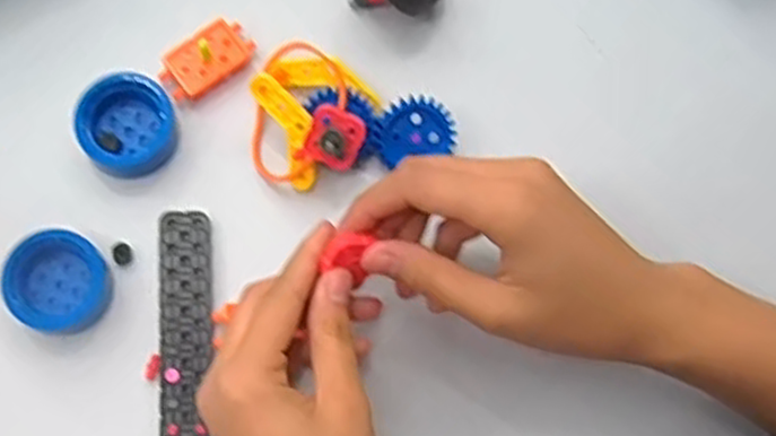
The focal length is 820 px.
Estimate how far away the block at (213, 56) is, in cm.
41.7
